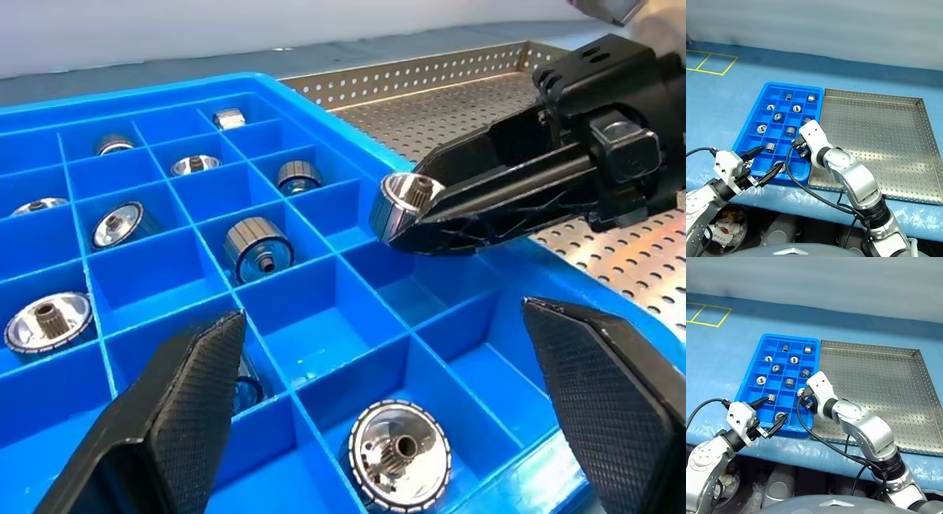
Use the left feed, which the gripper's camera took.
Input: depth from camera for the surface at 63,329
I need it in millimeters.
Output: 172 millimeters
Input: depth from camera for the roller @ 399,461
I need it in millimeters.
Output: 138 millimeters
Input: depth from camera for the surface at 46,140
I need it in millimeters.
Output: 269 millimeters
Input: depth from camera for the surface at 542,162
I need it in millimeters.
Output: 143 millimeters
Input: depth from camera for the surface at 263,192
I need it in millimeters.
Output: 253 millimeters
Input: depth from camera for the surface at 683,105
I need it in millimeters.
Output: 133 millimeters
